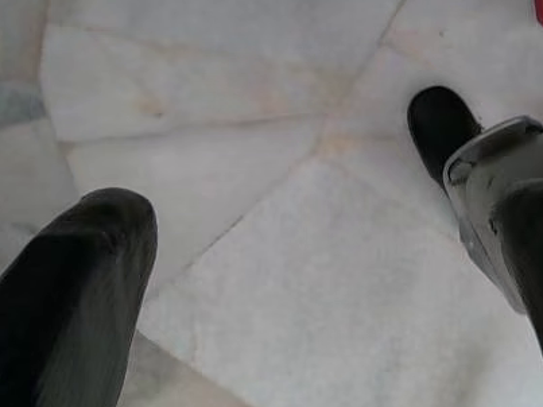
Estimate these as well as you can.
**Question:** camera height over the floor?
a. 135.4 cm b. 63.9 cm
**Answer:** b

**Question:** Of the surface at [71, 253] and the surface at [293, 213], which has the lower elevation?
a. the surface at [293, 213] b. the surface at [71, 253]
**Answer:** a

